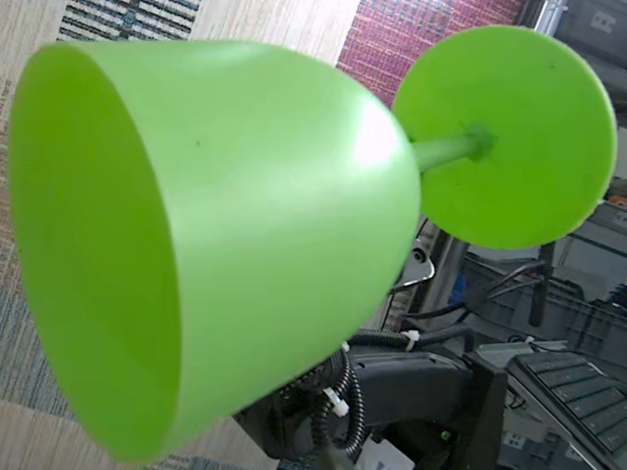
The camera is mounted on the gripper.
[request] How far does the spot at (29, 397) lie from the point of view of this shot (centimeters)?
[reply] Around 71.3 centimeters
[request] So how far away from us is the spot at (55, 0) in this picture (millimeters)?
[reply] Around 597 millimeters
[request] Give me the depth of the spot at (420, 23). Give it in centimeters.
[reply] Around 80.0 centimeters
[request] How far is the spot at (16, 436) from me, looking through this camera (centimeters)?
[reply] Around 72.1 centimeters
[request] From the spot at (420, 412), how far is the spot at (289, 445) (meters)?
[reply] Around 0.182 meters
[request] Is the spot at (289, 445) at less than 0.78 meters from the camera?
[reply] Yes
